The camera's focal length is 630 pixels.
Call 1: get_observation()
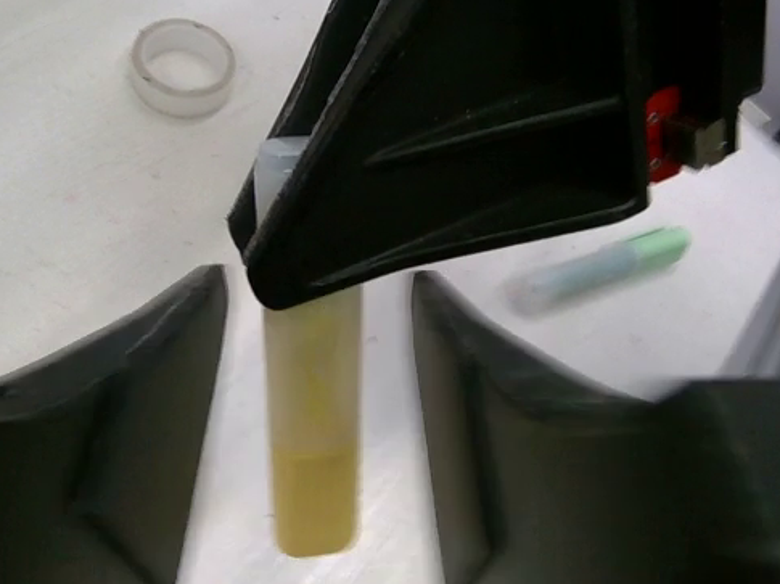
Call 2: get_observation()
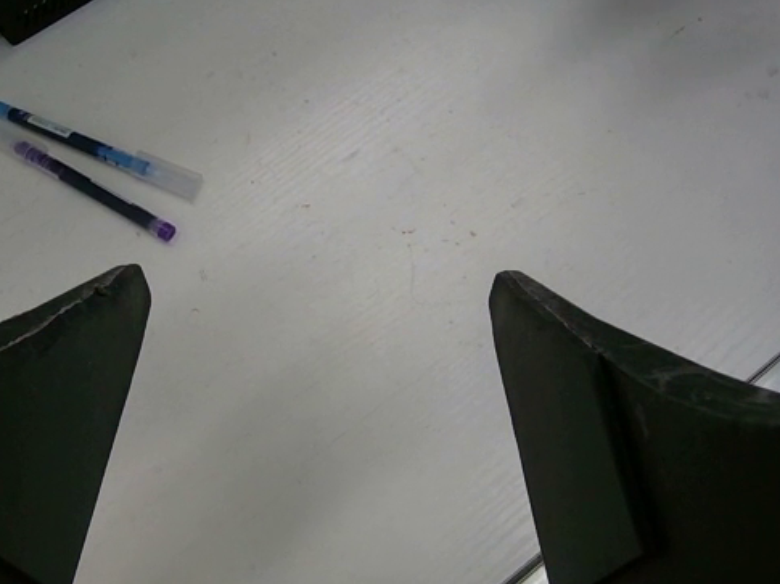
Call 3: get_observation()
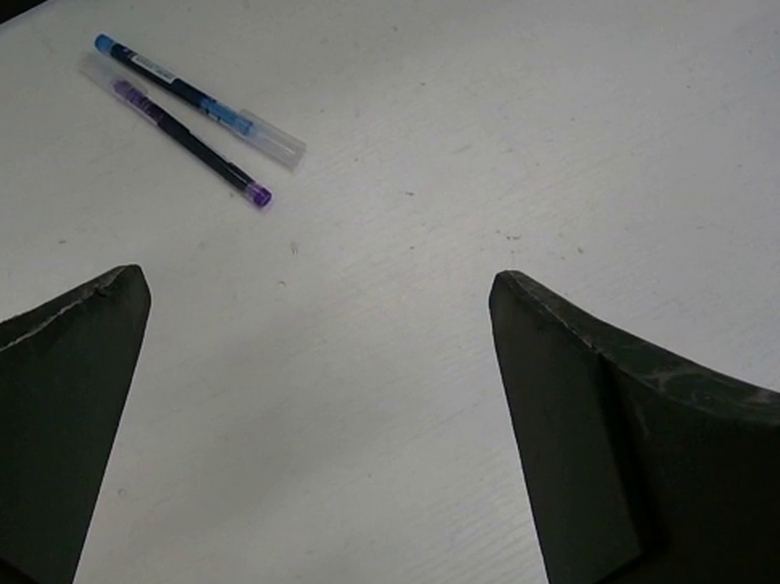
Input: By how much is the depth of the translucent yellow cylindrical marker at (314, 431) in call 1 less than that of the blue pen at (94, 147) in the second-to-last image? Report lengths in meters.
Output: 0.21 m
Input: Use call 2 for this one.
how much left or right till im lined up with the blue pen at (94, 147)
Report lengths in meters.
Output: 0.14 m left
